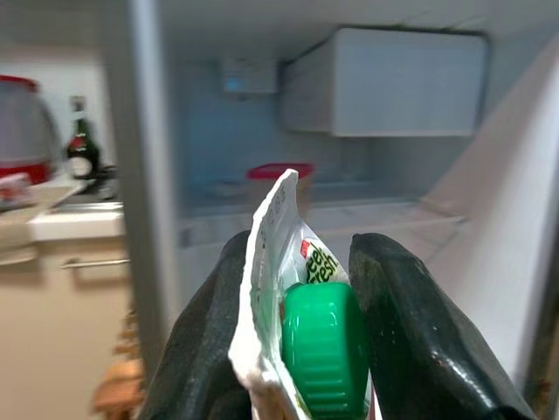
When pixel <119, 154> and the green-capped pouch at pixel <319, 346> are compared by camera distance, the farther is pixel <119, 154>.
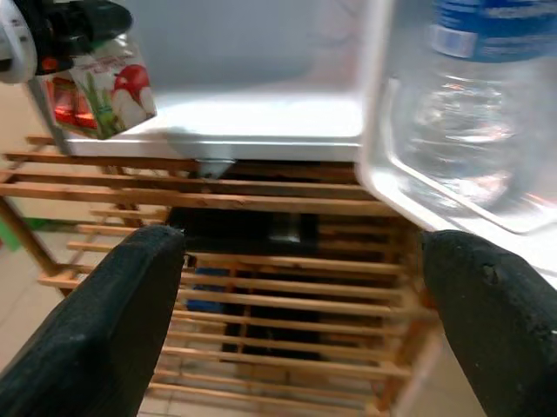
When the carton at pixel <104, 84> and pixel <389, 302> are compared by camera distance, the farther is pixel <389, 302>.
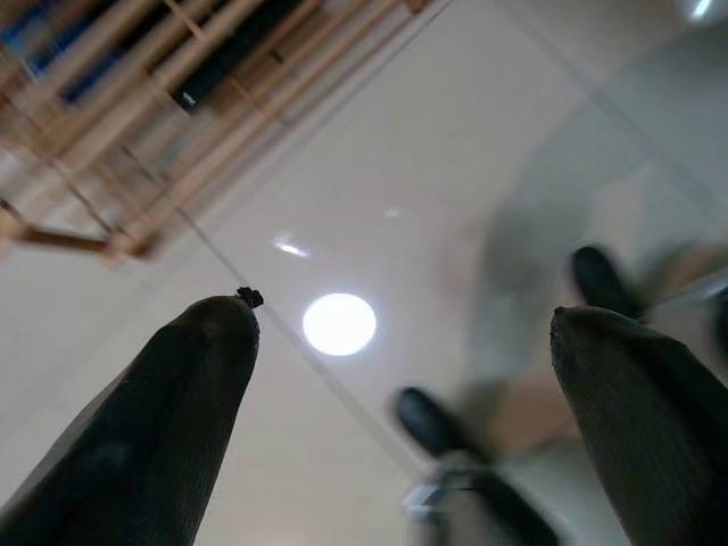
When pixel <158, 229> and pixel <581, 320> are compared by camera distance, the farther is pixel <158, 229>.
